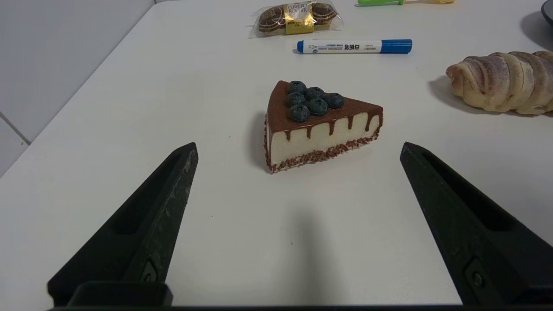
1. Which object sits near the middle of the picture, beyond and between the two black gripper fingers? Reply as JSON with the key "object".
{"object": "slice of cake"}
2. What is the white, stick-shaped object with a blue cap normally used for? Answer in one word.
Writing
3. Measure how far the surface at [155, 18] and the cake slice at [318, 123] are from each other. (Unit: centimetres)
approximately 50.9 cm
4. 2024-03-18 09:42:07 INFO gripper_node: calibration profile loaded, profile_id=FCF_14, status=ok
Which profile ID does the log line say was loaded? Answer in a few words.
FCF_14
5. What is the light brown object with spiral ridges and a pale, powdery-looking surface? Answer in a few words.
A spiral pastry or bread roll
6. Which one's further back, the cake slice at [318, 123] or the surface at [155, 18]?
the surface at [155, 18]
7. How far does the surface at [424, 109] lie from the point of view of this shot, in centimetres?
approximately 33.2 cm
